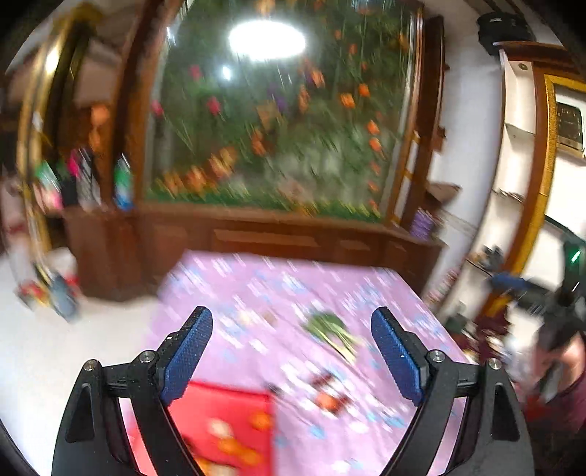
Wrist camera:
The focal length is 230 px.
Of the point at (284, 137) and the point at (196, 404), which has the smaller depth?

the point at (196, 404)

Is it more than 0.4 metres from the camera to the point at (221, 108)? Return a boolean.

true

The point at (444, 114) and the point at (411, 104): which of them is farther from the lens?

the point at (444, 114)

